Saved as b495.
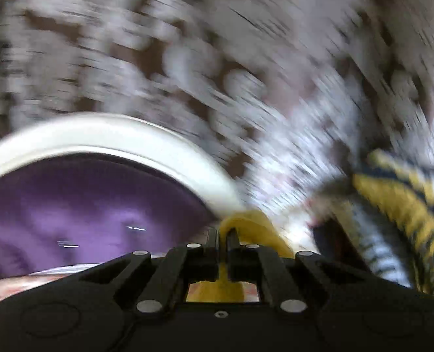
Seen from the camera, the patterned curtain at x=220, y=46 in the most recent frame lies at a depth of 8.9 inches.
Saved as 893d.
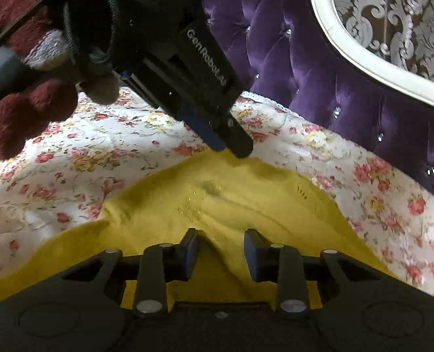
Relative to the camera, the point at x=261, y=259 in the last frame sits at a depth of 3.6 inches.
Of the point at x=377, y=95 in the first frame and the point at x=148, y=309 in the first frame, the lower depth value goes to the point at x=148, y=309 in the first frame.
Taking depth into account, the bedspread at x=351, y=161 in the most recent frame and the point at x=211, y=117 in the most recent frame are 9.6 inches apart.
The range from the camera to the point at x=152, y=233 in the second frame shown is 6.4 inches.
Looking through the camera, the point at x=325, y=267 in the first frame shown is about 3.0 inches away.
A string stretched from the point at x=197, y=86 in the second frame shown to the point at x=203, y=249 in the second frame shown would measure 4.1 inches.
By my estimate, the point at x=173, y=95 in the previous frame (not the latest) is 10.8 inches from the camera.
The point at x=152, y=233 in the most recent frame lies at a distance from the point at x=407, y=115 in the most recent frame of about 14.8 inches.
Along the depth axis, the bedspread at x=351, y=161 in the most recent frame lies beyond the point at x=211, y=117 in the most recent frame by 6.4 inches.
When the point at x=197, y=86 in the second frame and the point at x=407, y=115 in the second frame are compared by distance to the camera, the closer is the point at x=197, y=86 in the second frame.
